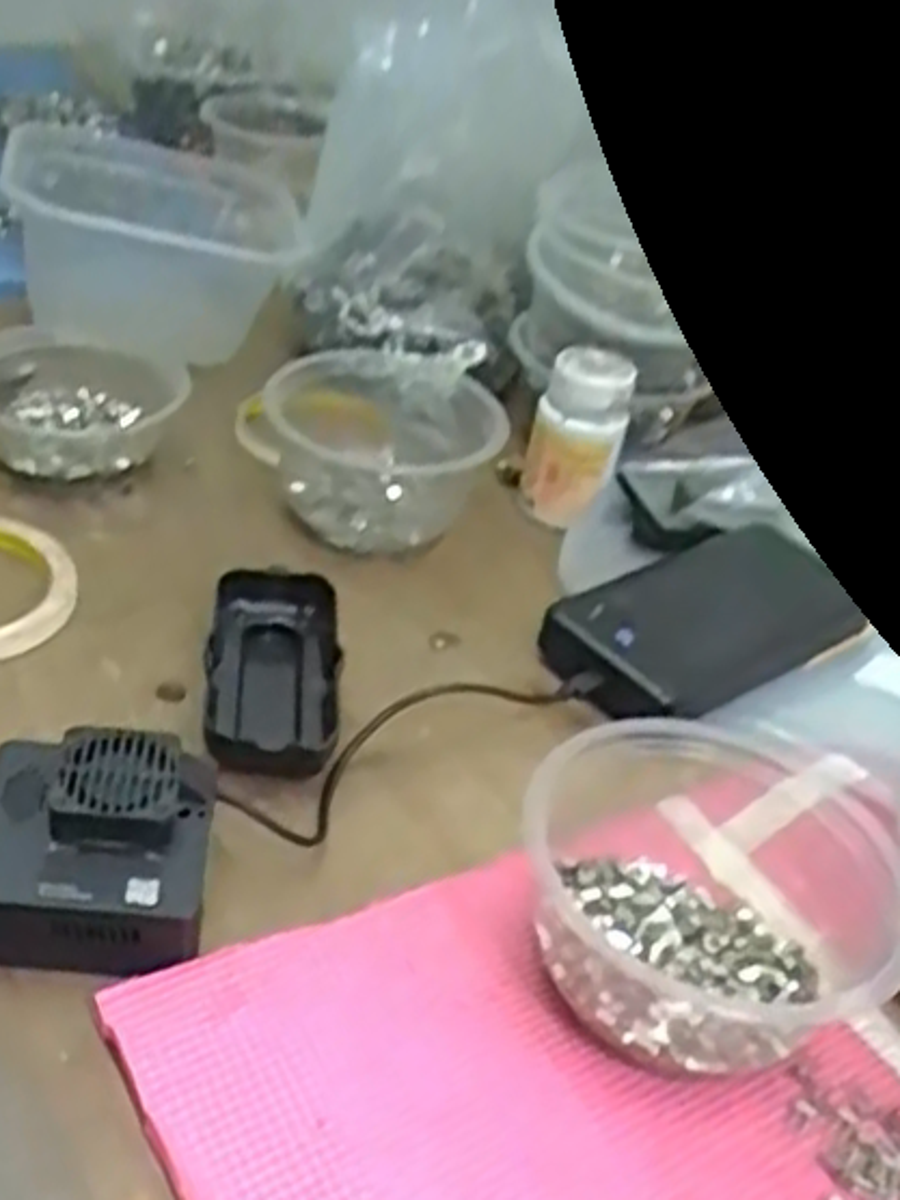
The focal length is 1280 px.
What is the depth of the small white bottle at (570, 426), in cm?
64.0
